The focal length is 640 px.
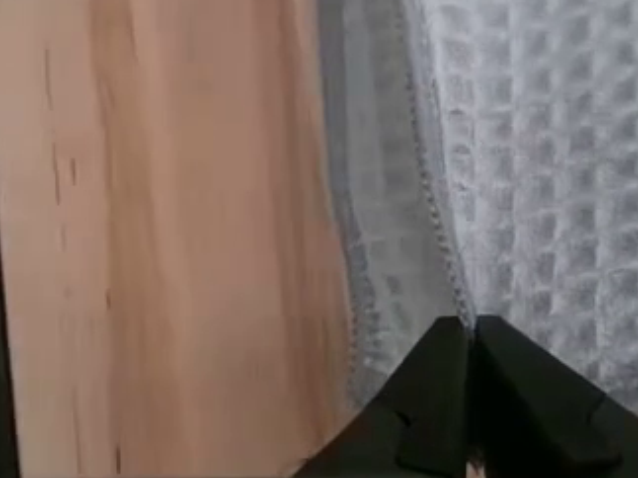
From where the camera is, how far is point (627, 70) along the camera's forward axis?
0.111m

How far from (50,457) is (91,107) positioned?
85 mm

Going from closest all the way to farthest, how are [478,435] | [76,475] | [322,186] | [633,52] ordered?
[478,435]
[633,52]
[322,186]
[76,475]

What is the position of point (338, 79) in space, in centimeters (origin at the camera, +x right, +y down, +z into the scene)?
(0.4, -3.3, 13.4)

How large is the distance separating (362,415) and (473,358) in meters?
0.023

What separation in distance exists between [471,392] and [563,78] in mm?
67

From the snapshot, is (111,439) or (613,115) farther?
(111,439)

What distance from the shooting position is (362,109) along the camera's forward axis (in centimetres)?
13.1

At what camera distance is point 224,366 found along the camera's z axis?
0.142 metres

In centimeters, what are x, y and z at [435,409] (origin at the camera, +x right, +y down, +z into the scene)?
(1.3, 1.9, 7.1)

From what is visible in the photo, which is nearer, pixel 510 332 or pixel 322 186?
pixel 510 332

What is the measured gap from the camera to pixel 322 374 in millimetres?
131

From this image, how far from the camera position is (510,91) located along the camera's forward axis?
120mm

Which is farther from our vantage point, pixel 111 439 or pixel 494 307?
pixel 111 439

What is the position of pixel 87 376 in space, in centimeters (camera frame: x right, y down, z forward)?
(-5.3, 3.2, 16.0)

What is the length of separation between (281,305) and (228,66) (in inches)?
2.18

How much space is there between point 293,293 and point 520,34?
0.226 ft

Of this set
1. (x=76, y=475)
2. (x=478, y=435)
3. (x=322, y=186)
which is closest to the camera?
(x=478, y=435)

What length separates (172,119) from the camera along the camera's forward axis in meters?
0.155

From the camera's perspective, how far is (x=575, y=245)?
11.2 centimetres

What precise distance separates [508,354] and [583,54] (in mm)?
63

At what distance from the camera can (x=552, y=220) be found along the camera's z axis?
4.50 inches

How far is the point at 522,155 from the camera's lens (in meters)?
0.118
